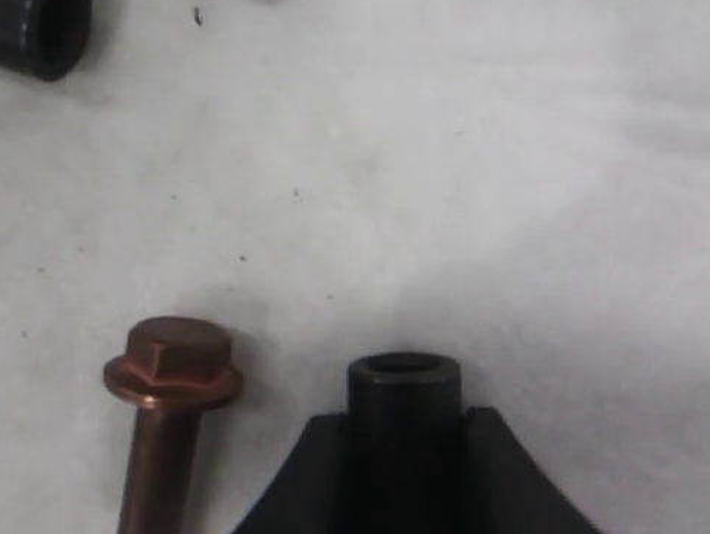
What's the range from the camera to the black sleeve at pixel [405, 382]? Give it in cm.
approx. 9.8 centimeters
Quick one: the spot at pixel [507, 311] nearer the lens than the spot at pixel [287, 484]?
no
please estimate depth for the copper bolt at pixel [162, 449]
Give it in cm.
approx. 10.6 centimeters
